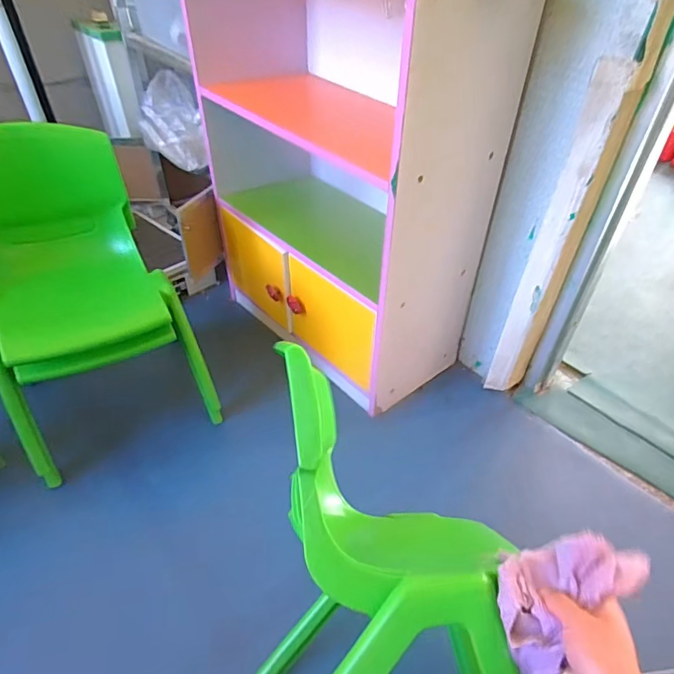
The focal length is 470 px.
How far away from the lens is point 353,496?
3.490 feet

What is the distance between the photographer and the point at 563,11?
2.319ft

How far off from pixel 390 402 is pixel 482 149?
0.565m

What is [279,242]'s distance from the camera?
1.077 metres

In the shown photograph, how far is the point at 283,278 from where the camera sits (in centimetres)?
108.0

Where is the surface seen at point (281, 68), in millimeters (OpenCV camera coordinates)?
(-112, -588, 1094)

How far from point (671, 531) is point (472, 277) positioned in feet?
2.200

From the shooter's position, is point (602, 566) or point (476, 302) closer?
point (602, 566)

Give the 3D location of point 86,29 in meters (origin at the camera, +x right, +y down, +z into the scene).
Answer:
(-0.590, -0.733, 1.258)

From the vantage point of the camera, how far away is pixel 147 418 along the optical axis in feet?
3.296

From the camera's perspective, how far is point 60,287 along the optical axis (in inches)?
35.16

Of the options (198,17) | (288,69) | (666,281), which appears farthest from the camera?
(666,281)

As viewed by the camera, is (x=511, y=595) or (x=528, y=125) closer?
(x=511, y=595)

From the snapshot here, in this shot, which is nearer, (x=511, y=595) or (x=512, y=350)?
(x=511, y=595)

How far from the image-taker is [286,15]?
103.4 cm

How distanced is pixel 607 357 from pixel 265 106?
1.103m

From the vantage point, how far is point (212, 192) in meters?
1.200

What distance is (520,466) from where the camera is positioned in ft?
3.296

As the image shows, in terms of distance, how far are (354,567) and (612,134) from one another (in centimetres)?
76.0

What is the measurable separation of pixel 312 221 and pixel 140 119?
1.678ft

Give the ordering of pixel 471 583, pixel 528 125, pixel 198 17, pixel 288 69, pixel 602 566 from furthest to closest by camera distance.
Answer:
pixel 288 69 → pixel 198 17 → pixel 528 125 → pixel 471 583 → pixel 602 566

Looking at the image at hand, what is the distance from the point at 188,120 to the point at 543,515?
1.265m

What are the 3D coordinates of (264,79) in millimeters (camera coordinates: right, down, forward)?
(-150, -560, 1092)
